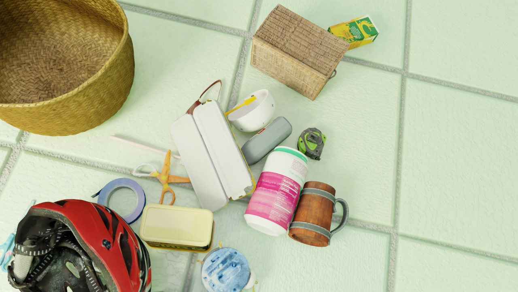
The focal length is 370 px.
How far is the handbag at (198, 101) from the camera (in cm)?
83.3
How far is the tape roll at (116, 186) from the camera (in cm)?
73.7
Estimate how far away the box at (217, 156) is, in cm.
74.2
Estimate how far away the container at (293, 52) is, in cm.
84.5
